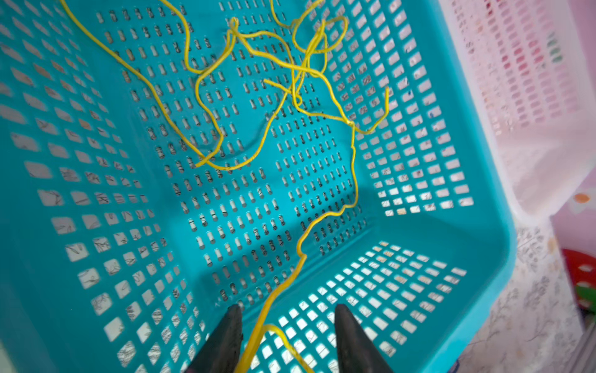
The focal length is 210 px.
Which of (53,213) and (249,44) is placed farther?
(249,44)

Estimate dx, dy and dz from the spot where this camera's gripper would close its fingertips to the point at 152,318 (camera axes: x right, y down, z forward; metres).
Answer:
(-0.071, 0.009, 0.015)

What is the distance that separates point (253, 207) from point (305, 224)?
0.054 m

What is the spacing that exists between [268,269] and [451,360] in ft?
0.449

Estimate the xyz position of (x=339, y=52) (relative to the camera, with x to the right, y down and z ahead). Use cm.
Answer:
(4.9, -12.9, 20.2)

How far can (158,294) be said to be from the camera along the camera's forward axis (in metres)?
0.123

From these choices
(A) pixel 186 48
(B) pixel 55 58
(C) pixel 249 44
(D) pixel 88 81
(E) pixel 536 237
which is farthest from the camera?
(E) pixel 536 237

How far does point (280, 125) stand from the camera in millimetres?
208

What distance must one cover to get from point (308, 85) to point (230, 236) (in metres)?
0.163

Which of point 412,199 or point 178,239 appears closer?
point 178,239

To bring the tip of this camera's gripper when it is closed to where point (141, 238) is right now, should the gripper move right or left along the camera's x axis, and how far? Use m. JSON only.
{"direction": "left", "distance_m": 0.090}

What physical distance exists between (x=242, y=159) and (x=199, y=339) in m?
0.134

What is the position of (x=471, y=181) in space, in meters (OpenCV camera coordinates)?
(0.140, -0.011, 0.159)

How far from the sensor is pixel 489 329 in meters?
0.306

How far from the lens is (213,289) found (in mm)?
171

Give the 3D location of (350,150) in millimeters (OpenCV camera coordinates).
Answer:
(68, -46, 228)

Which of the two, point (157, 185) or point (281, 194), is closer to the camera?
point (157, 185)

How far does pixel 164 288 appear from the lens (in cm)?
13.1

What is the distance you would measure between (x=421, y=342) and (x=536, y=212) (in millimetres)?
149

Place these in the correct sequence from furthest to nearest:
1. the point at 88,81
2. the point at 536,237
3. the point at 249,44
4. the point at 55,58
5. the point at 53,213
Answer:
1. the point at 536,237
2. the point at 249,44
3. the point at 88,81
4. the point at 55,58
5. the point at 53,213

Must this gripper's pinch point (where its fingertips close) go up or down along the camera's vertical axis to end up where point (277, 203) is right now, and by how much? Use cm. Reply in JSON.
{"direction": "up", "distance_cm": 4.4}

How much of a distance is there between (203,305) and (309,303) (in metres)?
0.087

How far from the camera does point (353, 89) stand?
0.205m

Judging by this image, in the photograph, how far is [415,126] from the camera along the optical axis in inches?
6.84

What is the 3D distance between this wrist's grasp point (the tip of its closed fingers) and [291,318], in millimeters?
89

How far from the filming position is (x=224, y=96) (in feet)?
0.623

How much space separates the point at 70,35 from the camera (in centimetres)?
14.6
